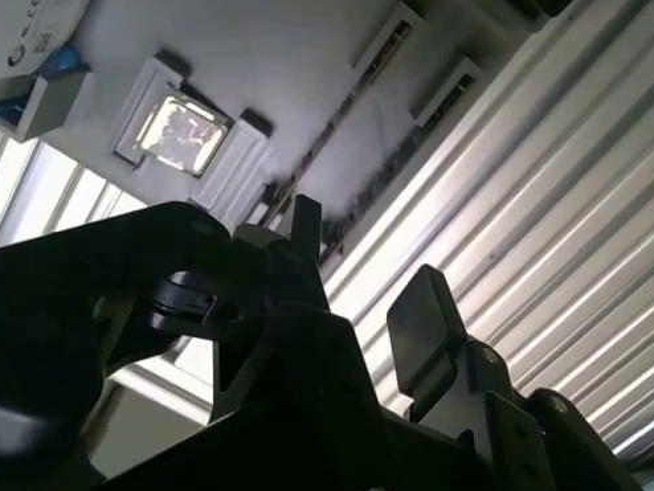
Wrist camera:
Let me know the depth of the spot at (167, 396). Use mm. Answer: 351 millimetres.
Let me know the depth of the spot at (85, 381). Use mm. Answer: 68 millimetres.
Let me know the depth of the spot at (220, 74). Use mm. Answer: 255 millimetres.
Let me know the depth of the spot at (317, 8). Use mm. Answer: 241 millimetres.
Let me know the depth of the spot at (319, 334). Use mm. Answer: 91 millimetres.
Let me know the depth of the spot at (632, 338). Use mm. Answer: 320 millimetres.
